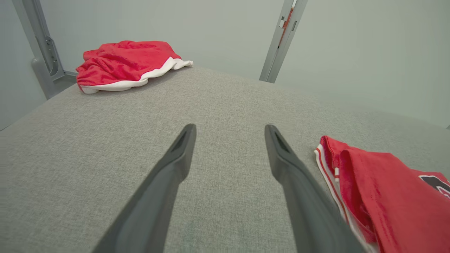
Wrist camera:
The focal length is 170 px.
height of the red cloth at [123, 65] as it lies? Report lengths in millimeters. 30 millimeters
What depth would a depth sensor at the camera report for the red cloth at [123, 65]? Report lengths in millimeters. 313 millimeters
